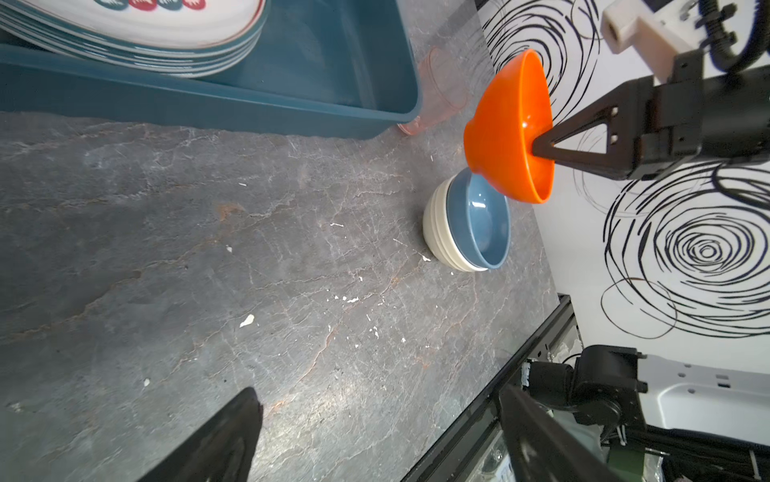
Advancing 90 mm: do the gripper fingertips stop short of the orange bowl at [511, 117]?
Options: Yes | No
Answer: Yes
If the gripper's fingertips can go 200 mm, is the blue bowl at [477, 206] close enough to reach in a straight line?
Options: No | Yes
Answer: No
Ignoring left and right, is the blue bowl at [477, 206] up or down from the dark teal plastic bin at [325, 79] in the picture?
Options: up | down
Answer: down
